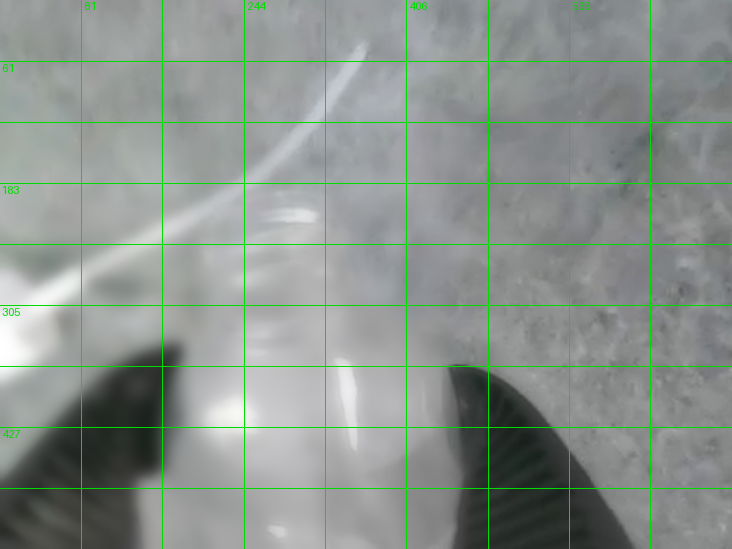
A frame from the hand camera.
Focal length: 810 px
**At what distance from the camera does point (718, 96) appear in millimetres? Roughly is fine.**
219

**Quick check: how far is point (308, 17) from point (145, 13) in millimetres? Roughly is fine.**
43

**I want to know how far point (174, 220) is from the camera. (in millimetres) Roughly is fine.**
220

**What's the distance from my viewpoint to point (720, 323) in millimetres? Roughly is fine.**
226

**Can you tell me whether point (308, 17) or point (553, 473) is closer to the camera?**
point (553, 473)

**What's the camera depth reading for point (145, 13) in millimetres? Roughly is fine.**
213

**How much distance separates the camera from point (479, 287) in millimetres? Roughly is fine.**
224

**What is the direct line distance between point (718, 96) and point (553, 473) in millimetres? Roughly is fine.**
152

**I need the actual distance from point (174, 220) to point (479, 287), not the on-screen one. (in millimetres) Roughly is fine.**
85

